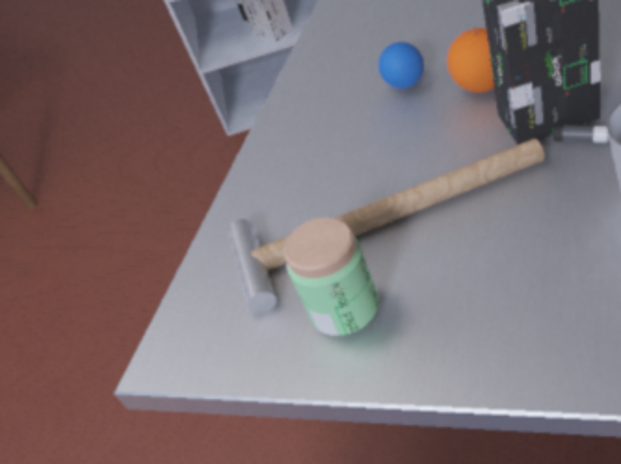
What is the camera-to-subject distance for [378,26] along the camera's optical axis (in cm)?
102.8

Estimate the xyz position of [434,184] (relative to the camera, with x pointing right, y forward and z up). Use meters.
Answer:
(0.126, 0.731, 0.049)

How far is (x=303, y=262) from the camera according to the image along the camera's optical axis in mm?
608

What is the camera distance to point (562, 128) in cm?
74.5

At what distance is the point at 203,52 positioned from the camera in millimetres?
2037

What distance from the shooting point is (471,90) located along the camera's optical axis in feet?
2.756

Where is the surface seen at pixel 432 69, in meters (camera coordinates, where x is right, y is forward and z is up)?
(0.156, 0.919, 0.209)

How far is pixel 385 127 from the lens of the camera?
86.1 cm

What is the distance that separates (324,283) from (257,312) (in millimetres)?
121

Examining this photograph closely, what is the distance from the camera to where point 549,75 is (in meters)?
0.715

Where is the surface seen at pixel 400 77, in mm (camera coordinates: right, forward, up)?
(109, 872, 188)

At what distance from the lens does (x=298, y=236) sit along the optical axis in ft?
2.073

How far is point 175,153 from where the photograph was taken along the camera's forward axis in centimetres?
212.6
